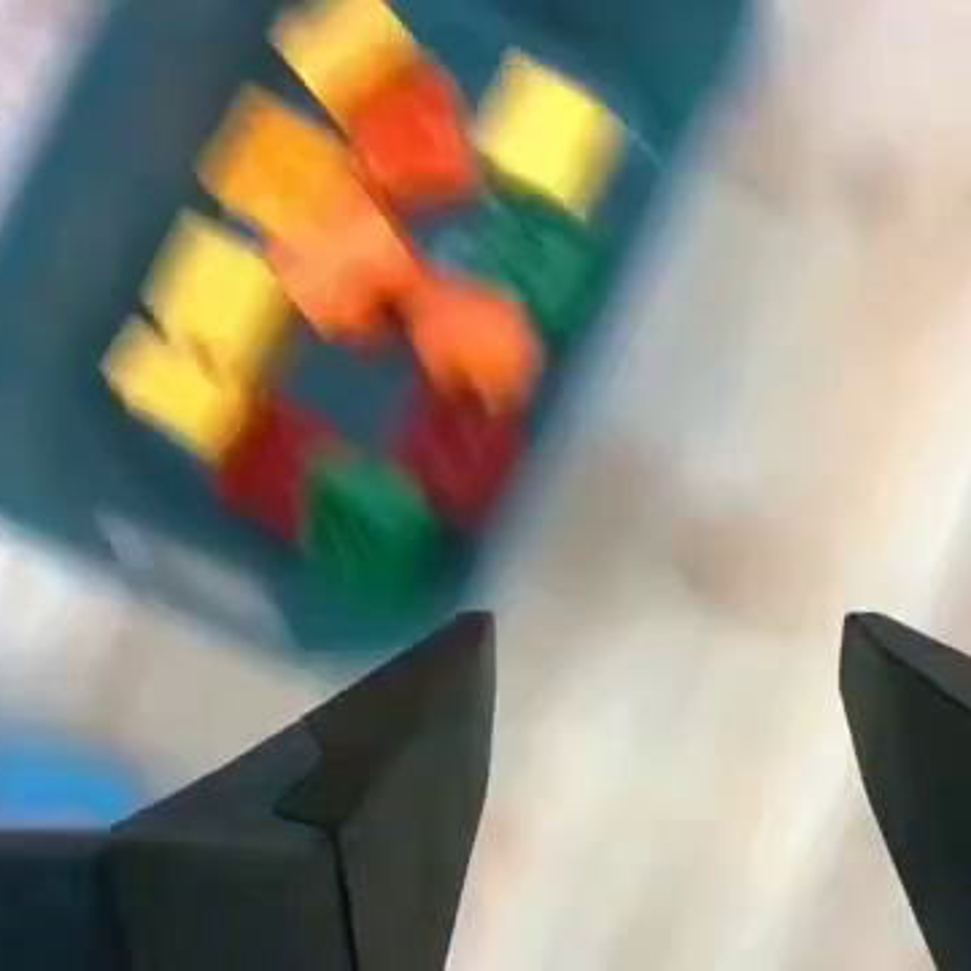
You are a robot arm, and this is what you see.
Prompt: Determine which of the red block seen at (281, 440) and the orange block seen at (473, 341) is closer to the gripper's fingertips and name it.
Response: the orange block

Prompt: Which horizontal direction in the frame should the gripper slide to line up with the green block seen at (373, 540)?
Response: left

Prompt: Will the fingertips stop short of the green block seen at (373, 540) if the gripper is pushed forward 30 centimetres?
Response: no

Prompt: Using the orange block seen at (473, 341) as the anchor, which vertical direction in the image is the green block seen at (373, 540)? Answer up or down.
Response: down

